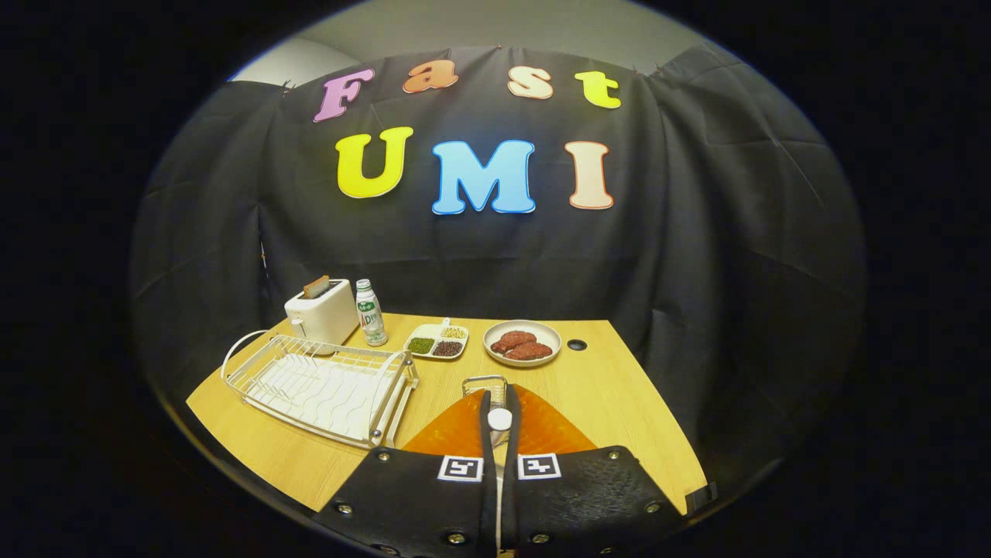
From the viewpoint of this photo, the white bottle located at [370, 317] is 576 mm away.
